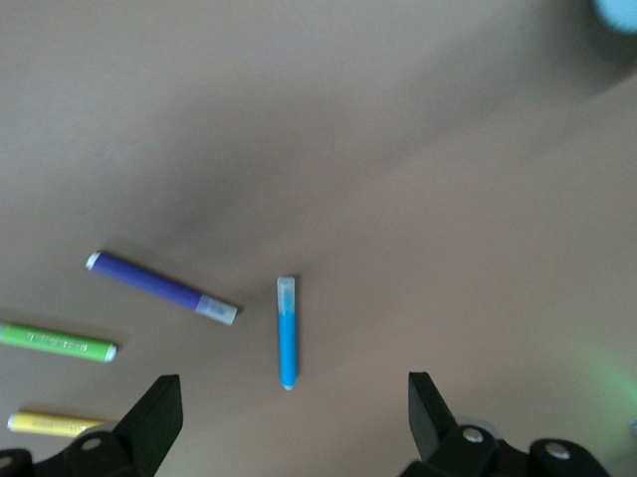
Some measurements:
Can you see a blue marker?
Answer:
yes
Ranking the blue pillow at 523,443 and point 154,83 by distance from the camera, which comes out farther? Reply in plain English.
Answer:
I can't answer that: there isn't a blue pillow in the photo.
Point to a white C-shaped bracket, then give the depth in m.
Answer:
I'd need a view that shows the white C-shaped bracket, and this one doesn't.
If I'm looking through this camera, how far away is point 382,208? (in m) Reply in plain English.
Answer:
The picture puts point 382,208 at a depth of 0.318 meters.
